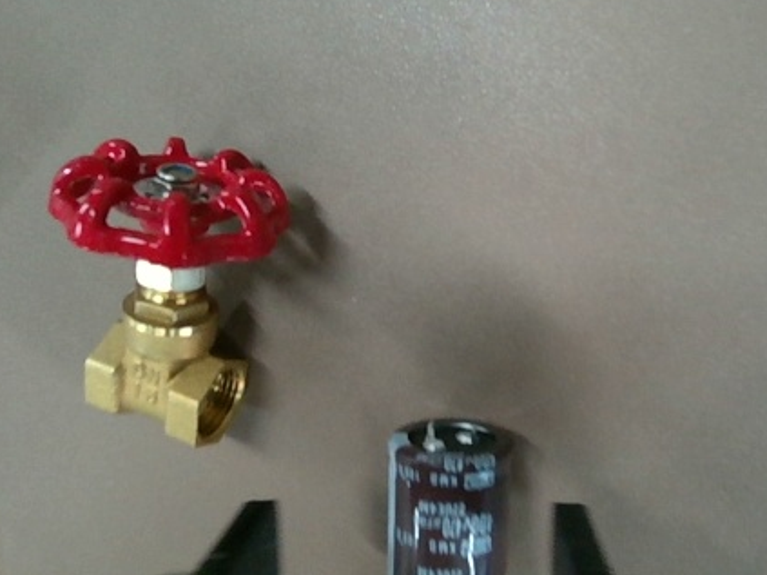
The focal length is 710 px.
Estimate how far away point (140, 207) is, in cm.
14.8
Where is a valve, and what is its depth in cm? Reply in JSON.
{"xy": [191, 213], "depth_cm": 15.2}
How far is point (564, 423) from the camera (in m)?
0.179
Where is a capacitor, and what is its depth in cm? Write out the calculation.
Position in the image: (448, 461)
Edges: (388, 531), (504, 531)
Apparent size = 504 - 388 = 116 px
Real size ≈ 2.8 cm
Depth = focal length * real size / apparent size = 710 * 2.8 / 116 = 17.1 cm
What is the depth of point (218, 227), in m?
0.171
